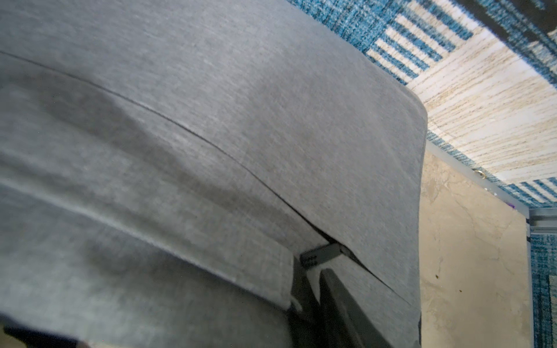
sensor-to-point (345, 43) distance (centimeters): 22
point (53, 73) range from camera (centimeters): 9
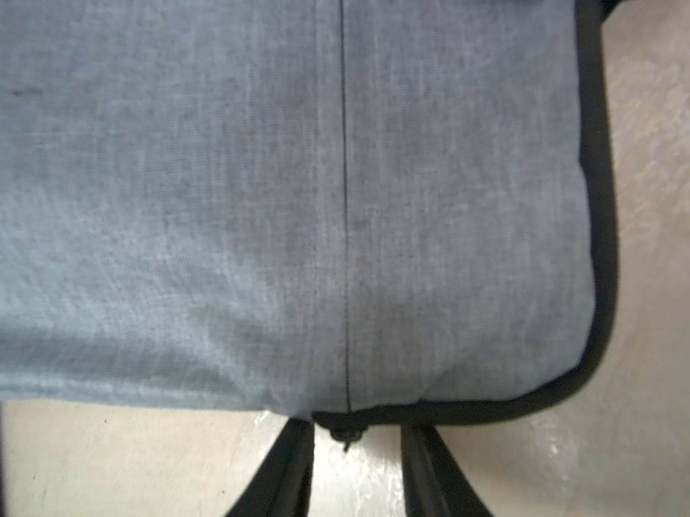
sensor-to-point (258, 492) distance (centimeters): 6
point (523, 169) range from camera (centimeters): 8
